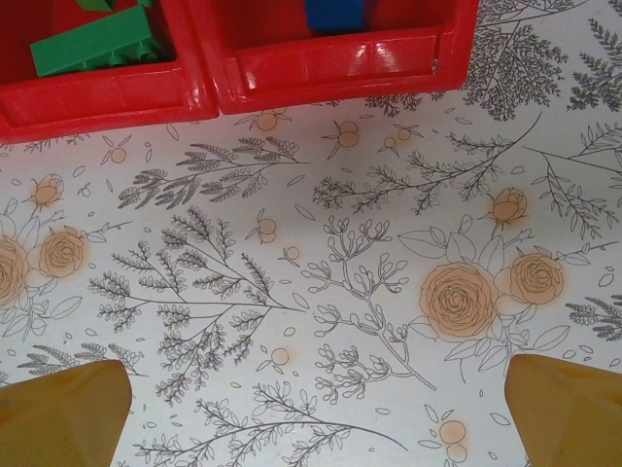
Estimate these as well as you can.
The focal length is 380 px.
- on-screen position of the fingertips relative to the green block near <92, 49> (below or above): below
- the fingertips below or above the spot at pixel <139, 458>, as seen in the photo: above
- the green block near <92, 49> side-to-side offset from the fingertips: 114 mm to the left
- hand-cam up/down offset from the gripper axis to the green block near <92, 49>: 76 mm up
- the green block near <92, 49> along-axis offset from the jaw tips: 146 mm
